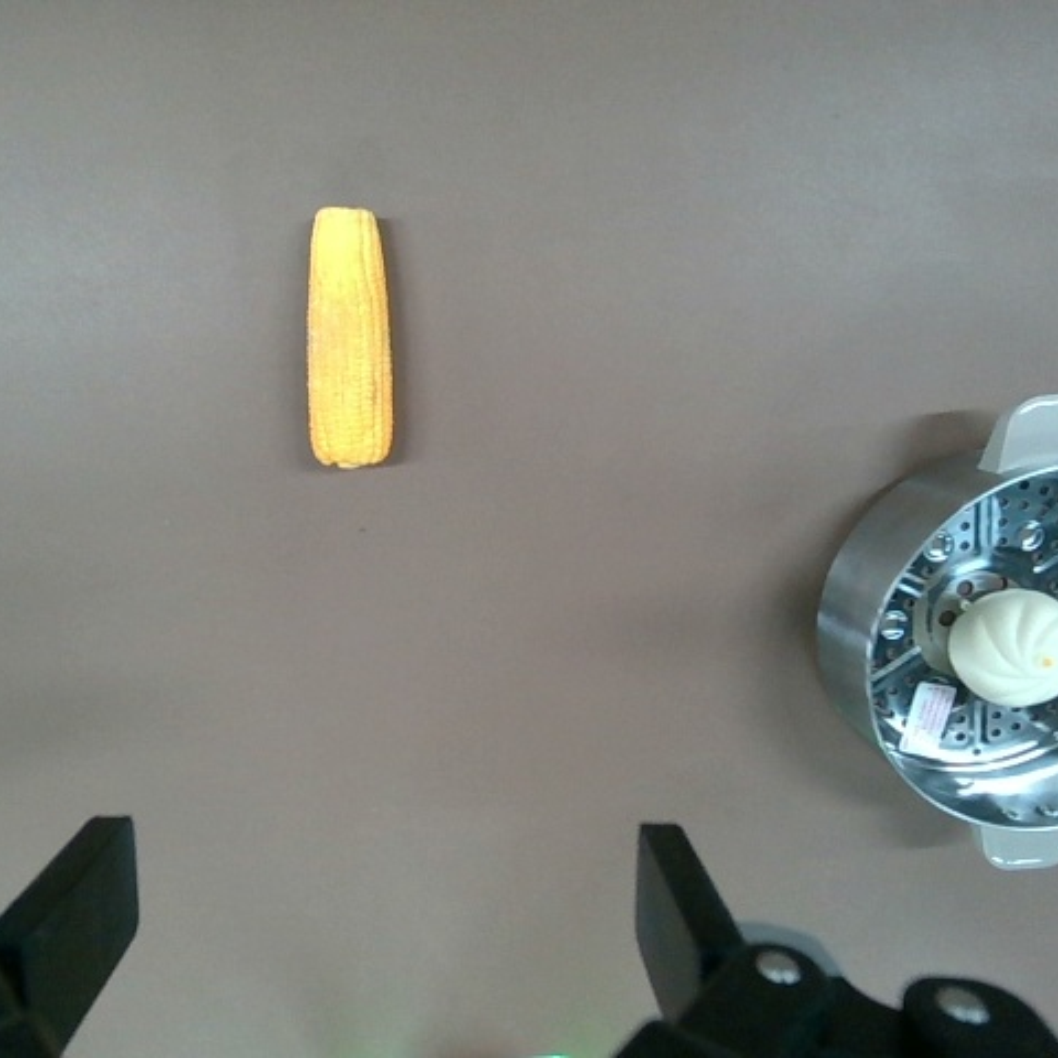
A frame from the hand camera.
Prompt: Could you tell me the width of the corn?
Response: About 1.9 in.

Prompt: Work out how long the corn is.
Response: About 6.1 in.

